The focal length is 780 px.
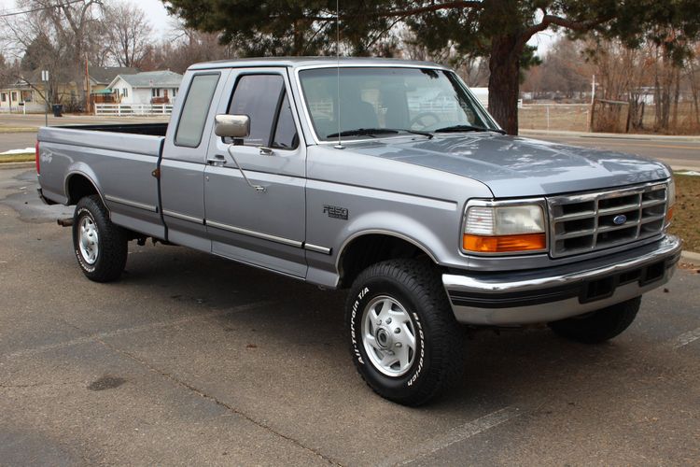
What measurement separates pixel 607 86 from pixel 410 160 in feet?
112

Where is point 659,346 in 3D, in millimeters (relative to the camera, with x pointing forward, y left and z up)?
(5605, -2216, -812)

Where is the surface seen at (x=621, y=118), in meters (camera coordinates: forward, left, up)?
(34.66, -12.01, 5.10)

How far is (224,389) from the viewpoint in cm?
481

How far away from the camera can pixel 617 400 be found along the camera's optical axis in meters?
4.66

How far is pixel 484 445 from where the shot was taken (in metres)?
4.08

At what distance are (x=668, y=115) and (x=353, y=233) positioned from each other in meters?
32.2

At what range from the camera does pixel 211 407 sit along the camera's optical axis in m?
4.54

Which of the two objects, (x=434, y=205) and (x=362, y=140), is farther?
(x=362, y=140)

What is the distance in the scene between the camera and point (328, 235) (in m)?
4.90

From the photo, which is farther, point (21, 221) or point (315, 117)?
point (21, 221)

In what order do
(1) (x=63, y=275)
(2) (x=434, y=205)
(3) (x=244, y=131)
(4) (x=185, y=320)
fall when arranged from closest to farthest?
1. (2) (x=434, y=205)
2. (3) (x=244, y=131)
3. (4) (x=185, y=320)
4. (1) (x=63, y=275)

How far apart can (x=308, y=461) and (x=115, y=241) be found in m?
4.00

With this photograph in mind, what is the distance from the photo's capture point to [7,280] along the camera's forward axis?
747cm

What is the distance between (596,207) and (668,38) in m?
9.84

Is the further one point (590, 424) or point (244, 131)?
point (244, 131)

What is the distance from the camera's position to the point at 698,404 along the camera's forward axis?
15.1ft

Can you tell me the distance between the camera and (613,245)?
178 inches

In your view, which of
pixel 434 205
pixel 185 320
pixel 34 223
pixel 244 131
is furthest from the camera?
pixel 34 223

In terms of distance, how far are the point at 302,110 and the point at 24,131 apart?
106 ft

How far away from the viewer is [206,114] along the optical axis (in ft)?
19.7

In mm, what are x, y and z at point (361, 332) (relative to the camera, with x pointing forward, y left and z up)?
(4770, -71, -600)

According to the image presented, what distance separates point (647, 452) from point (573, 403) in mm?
670
